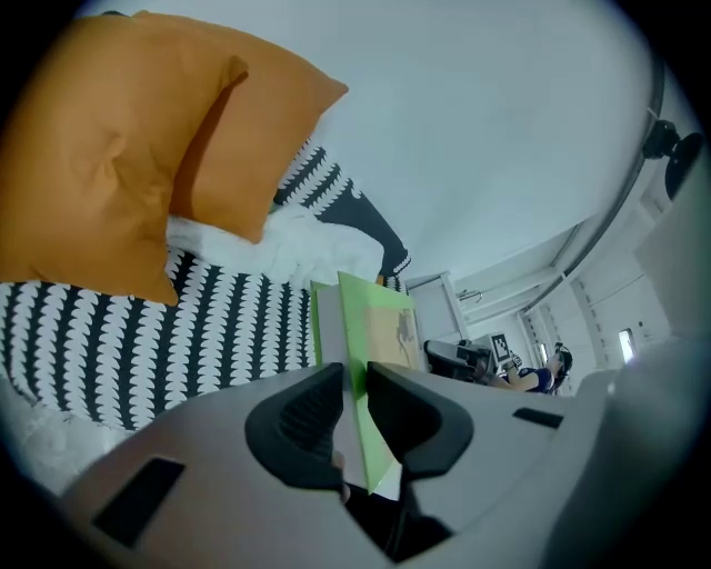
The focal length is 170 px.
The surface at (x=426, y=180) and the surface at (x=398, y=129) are 224mm apart.
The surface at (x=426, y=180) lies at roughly 558mm from the camera.
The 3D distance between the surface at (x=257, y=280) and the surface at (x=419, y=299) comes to 1114mm.
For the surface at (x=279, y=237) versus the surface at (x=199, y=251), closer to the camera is the surface at (x=199, y=251).
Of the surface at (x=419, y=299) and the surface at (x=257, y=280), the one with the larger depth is the surface at (x=419, y=299).
